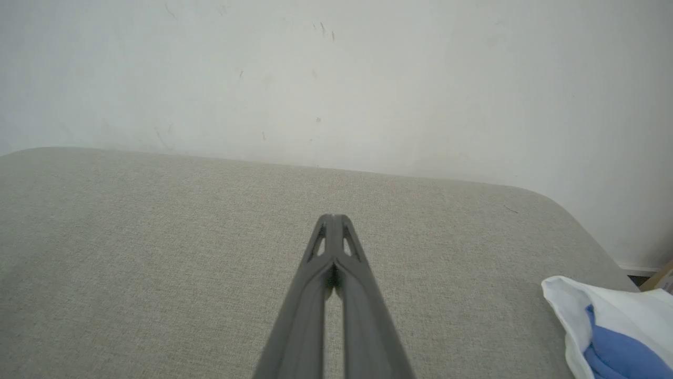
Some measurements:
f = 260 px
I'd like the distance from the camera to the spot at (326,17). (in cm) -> 44.8 cm
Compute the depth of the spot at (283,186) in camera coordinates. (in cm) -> 39.6 cm
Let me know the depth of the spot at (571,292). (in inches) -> 8.8 in
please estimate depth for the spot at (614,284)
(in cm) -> 27.7 cm
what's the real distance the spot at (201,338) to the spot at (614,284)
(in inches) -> 16.9 in
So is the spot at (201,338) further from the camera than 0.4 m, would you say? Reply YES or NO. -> NO
